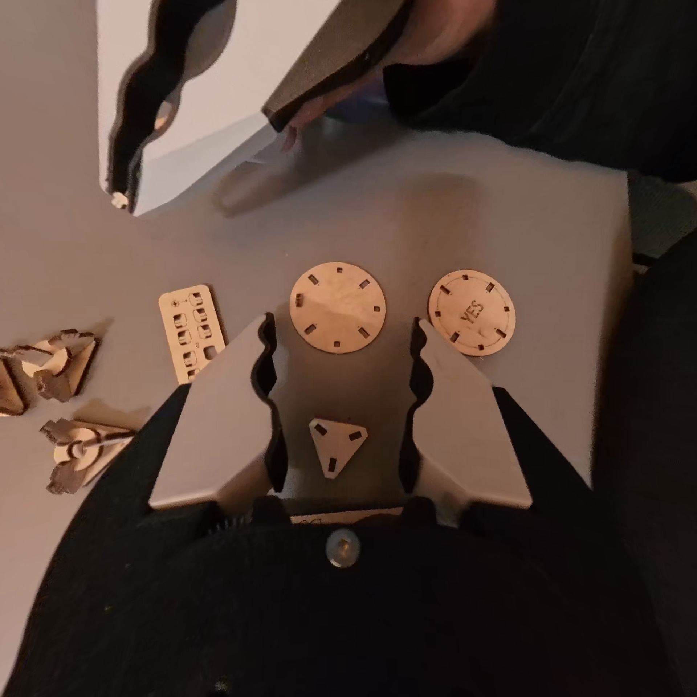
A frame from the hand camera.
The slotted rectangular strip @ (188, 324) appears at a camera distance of 14.8 cm.
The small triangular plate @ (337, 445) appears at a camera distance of 14.4 cm.
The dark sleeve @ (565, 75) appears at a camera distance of 16.1 cm.
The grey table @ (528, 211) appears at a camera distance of 19.5 cm.
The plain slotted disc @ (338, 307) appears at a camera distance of 16.1 cm.
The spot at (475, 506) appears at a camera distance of 6.2 cm.
